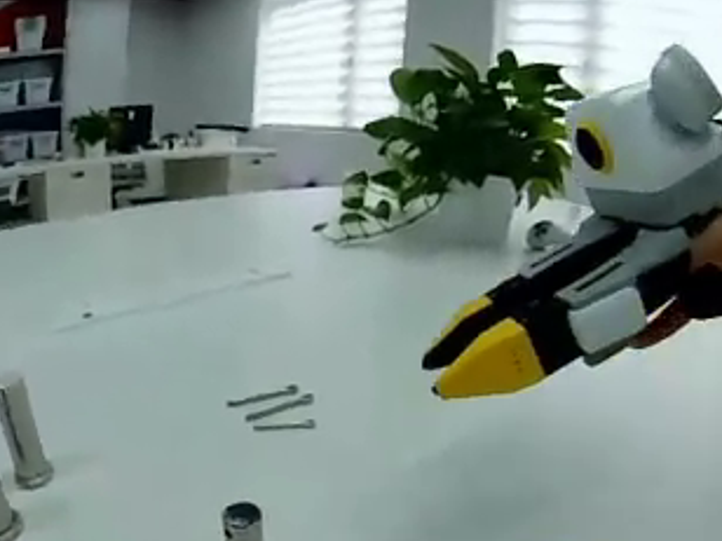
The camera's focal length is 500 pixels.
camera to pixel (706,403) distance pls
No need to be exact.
0.38 meters
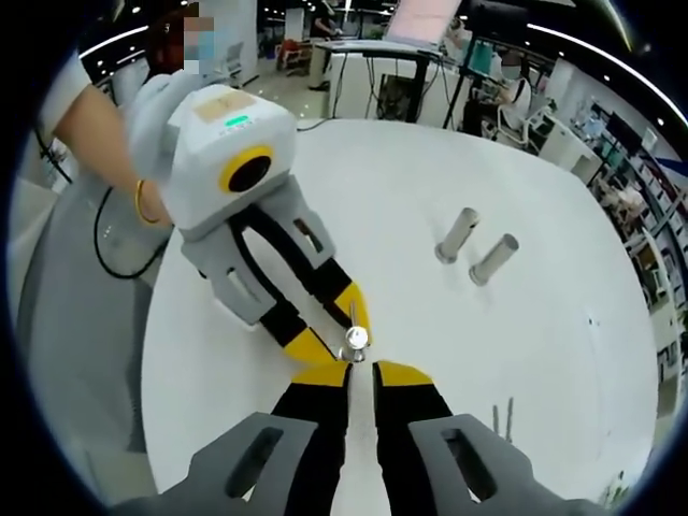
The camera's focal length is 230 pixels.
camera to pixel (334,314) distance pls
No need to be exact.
0.15 meters
